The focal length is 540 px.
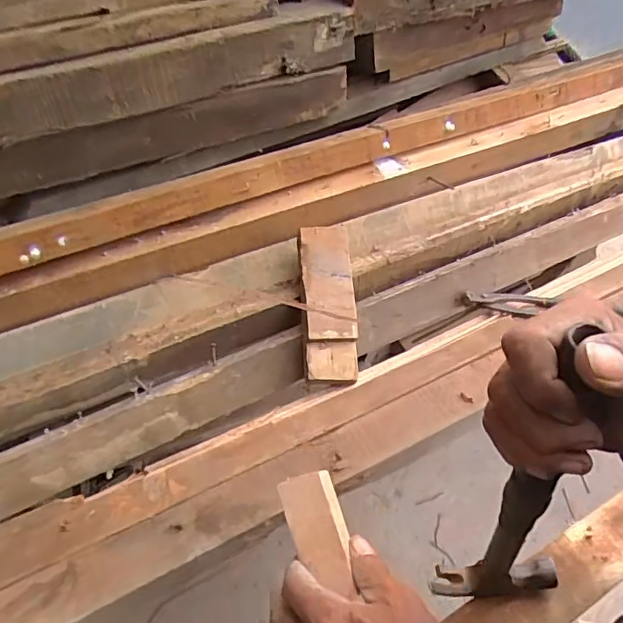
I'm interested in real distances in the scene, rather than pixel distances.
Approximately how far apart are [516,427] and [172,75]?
742mm

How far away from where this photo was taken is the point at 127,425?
582 millimetres

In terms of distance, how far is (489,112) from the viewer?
812 millimetres

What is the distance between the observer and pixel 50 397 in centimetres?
57.9

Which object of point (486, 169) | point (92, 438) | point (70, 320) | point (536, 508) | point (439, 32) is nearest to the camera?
point (536, 508)

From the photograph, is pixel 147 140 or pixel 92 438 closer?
pixel 92 438

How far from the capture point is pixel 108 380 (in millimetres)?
599

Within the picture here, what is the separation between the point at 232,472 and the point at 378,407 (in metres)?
0.17

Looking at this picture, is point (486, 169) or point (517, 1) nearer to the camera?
point (486, 169)

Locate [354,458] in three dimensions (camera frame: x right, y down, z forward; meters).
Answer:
(0.045, 0.155, 0.568)

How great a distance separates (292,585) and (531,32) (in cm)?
129.6

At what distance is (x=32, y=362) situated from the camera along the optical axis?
0.63 meters

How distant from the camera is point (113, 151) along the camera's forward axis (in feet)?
2.79

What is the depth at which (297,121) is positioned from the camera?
96.2 centimetres

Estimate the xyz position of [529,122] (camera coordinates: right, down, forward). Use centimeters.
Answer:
(34.8, -30.1, 84.7)

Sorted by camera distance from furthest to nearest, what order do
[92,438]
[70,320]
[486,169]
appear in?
[486,169] > [70,320] > [92,438]

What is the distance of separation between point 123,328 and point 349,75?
0.65 metres

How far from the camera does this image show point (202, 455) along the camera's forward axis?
57.4 centimetres

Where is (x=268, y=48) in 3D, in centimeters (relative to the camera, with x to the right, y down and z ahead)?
(-6.9, -42.3, 86.8)

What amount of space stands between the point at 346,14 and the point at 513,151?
1.185 feet

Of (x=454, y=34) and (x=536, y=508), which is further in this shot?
(x=454, y=34)

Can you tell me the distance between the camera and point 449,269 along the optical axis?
0.72m

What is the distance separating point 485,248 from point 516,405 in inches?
22.18
